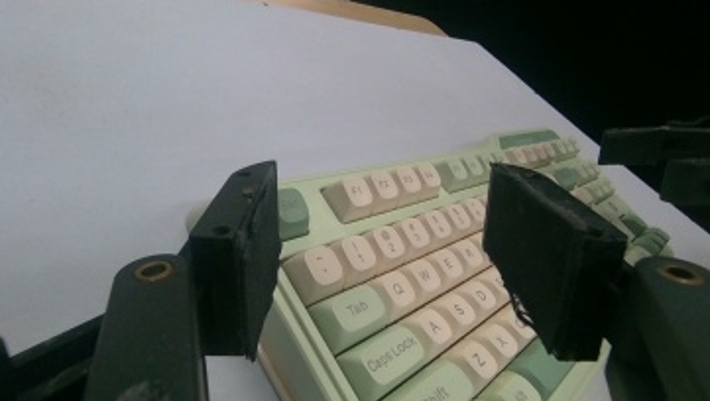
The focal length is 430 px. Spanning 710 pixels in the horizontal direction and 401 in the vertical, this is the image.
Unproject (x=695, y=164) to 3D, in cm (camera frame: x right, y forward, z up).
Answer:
(17.2, 22.0, 1.9)

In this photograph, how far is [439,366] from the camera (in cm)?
15.6

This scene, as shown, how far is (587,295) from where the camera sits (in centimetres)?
7.5

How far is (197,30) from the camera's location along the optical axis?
0.978ft

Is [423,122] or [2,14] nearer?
[2,14]

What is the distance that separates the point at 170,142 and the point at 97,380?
0.18 metres

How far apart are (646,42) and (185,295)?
41.36 inches

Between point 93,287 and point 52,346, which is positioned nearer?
point 52,346

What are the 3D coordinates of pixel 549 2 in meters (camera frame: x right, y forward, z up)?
(0.471, 1.031, 0.479)

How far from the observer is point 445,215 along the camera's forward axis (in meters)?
0.22

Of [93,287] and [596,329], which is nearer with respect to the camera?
[596,329]

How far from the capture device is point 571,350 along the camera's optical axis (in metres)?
0.08

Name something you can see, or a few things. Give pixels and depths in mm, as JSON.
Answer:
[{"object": "keyboard", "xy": [415, 286], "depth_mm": 176}]

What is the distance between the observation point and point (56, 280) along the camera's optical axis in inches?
5.51

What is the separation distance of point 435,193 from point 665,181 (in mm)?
120

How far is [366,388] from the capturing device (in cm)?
13.7

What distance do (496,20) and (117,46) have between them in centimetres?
112.7

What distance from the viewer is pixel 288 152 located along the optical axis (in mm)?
250
